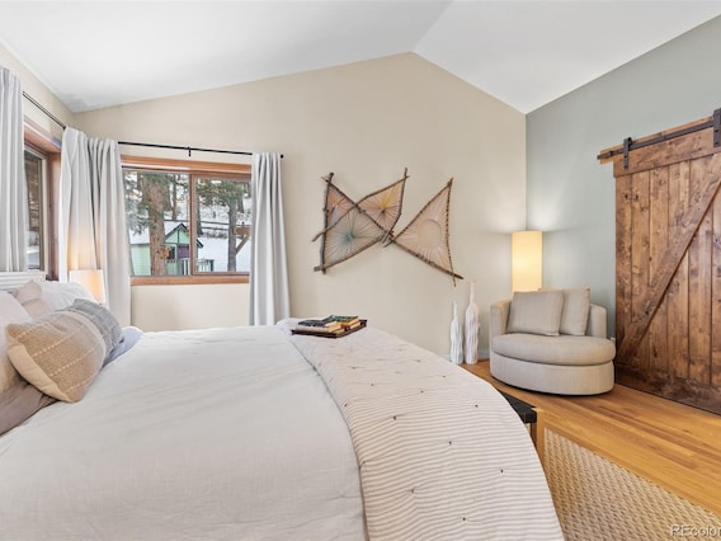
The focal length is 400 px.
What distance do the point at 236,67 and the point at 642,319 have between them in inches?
153

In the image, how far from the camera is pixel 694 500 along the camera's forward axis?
5.78ft

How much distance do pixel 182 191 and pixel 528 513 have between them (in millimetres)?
3446

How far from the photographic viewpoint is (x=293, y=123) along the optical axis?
12.1ft

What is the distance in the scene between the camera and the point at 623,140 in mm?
3426

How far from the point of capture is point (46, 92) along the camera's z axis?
8.88 ft

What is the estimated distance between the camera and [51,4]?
200cm

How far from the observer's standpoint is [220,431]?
3.33 feet

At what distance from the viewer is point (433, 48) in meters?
3.85

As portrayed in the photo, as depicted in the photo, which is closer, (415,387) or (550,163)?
(415,387)

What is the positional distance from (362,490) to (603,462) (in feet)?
5.57

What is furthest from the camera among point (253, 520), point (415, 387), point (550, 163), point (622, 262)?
point (550, 163)

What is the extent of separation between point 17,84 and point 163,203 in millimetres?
1382

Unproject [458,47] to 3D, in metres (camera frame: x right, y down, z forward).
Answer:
(0.91, -2.06, 3.71)

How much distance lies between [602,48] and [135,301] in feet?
14.4

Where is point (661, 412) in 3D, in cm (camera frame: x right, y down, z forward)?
(208, 98, 282)

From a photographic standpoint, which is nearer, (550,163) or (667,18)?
(667,18)

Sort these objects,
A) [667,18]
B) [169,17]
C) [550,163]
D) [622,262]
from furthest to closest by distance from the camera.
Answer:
1. [550,163]
2. [622,262]
3. [667,18]
4. [169,17]

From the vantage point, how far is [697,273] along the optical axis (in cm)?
293

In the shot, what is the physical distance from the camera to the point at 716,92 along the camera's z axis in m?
2.82

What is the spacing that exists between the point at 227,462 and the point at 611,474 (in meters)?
1.91

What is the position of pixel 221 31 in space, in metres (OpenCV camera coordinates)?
(-0.95, -1.62, 2.66)

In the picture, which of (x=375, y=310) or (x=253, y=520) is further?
(x=375, y=310)
